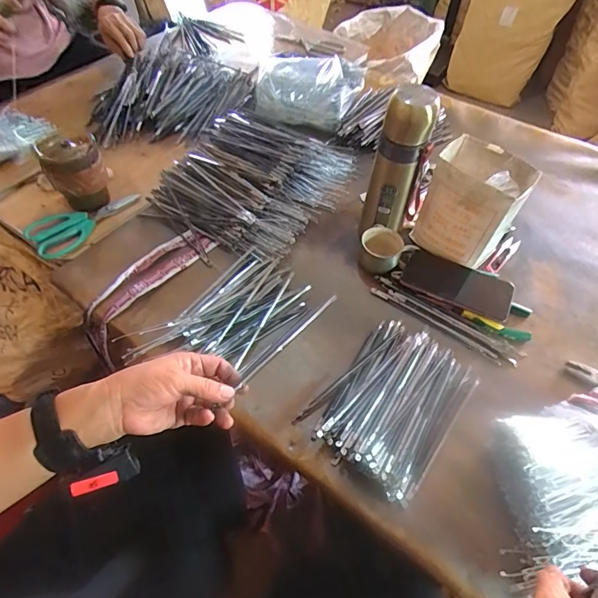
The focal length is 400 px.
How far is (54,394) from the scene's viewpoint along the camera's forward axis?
0.362m

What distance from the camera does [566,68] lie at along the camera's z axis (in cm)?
204.5

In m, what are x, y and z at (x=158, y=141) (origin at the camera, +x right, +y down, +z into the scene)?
(-0.269, -0.301, 0.771)

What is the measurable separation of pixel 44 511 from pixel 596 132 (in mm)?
2430

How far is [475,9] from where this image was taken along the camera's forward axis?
1935 millimetres

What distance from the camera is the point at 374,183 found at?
1.923ft

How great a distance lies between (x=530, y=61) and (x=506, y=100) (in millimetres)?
185

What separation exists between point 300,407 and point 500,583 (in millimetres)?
259

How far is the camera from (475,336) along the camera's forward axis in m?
0.567

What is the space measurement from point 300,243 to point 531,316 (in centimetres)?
36.1

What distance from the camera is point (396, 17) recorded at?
1.291m

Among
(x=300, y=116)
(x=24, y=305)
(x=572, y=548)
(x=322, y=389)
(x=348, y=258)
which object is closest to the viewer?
(x=572, y=548)

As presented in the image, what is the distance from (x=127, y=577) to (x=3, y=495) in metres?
0.155

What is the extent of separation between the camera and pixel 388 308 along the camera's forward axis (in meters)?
0.589

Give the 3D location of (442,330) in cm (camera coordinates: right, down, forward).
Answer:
(20.1, 4.5, 56.7)

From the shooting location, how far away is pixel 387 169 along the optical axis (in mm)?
560

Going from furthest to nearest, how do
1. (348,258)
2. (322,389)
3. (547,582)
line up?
(348,258), (322,389), (547,582)

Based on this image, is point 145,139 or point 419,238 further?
point 145,139

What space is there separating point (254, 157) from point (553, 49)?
2.214 m

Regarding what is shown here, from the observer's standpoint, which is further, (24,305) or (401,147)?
(24,305)

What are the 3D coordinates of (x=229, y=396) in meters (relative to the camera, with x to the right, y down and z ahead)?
(-0.068, 0.095, 0.395)

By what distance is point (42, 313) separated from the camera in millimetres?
709

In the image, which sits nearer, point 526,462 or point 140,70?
point 526,462
